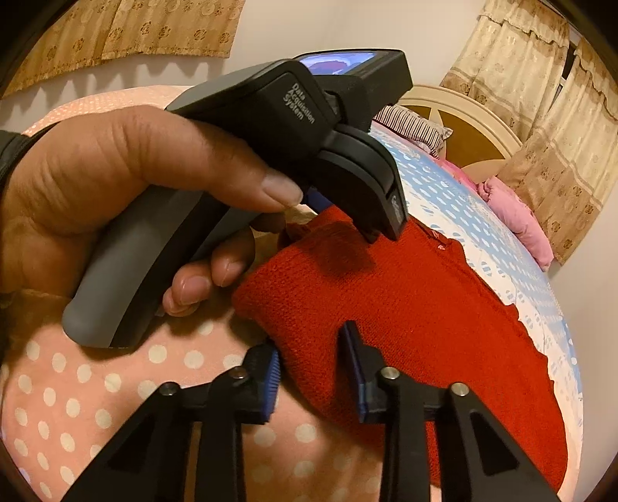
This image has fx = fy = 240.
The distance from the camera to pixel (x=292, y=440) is 8.5 cm.
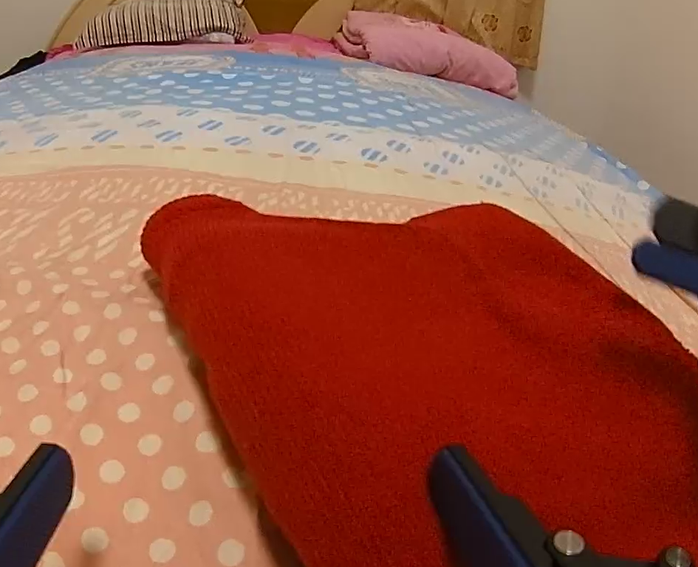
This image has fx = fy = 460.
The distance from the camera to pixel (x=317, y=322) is 16.8 cm.
